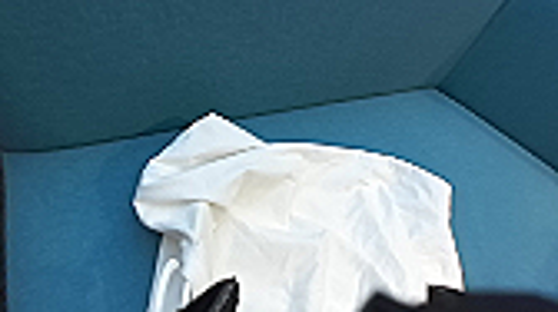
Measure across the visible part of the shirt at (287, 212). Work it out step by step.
True span: about 51.0 cm
Edges: (137, 212), (450, 212)
Span in the image = 450 - 137 = 313 px
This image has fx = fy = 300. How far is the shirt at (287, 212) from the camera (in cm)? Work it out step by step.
Distance from the camera = focal length * true span / span in the image = 300 * 51.0 / 313 = 48.9 cm
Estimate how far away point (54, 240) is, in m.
0.37
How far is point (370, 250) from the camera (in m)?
0.46
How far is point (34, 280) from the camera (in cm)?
35.0
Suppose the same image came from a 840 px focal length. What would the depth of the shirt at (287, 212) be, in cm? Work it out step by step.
Distance from the camera = focal length * true span / span in the image = 840 * 51.0 / 313 = 136.9 cm
